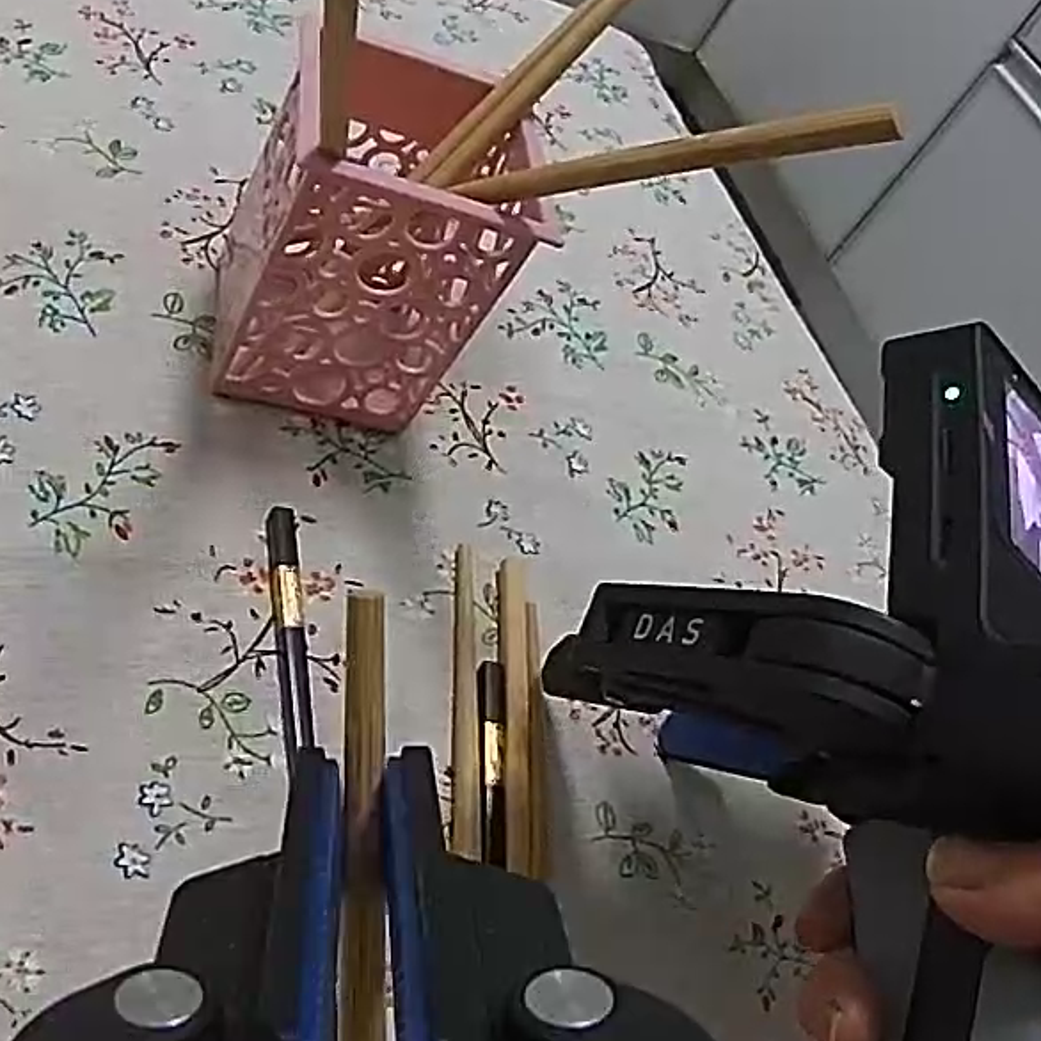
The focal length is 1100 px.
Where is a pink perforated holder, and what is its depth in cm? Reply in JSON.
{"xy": [359, 278], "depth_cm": 30.1}
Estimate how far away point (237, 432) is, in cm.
33.3
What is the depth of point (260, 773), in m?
0.276
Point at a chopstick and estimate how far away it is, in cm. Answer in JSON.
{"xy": [546, 61], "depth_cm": 30.4}
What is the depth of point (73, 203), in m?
0.360
